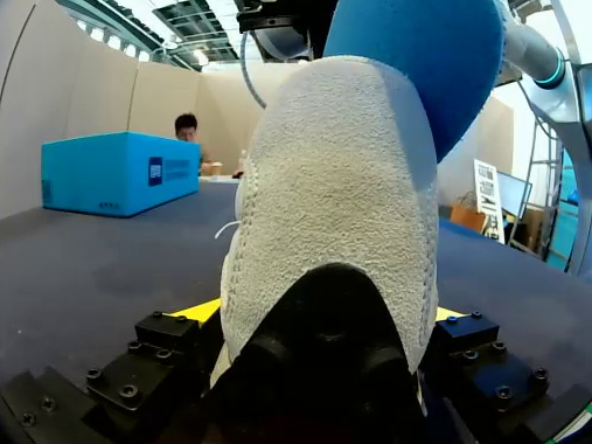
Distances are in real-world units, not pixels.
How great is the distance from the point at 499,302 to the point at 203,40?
5.885 metres

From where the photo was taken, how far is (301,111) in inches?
2.50

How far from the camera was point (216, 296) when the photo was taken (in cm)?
17.4

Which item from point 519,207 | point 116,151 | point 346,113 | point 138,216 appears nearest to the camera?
point 346,113

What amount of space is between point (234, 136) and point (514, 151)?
3338mm

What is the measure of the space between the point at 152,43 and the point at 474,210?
6.336m

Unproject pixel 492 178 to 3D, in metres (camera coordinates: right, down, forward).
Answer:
(1.932, -0.411, 1.853)

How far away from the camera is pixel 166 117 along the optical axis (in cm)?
216.3

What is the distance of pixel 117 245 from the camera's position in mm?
233

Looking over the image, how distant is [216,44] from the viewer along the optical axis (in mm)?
4209

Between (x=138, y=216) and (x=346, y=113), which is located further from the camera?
(x=138, y=216)

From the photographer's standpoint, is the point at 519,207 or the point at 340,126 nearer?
the point at 340,126

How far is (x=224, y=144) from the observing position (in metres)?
2.416

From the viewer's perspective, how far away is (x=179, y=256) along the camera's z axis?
23.5cm

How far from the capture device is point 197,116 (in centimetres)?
241.2

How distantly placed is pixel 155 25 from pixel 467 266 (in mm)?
5876

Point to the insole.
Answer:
[420, 26]

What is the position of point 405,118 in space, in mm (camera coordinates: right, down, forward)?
(30, -29, 60)
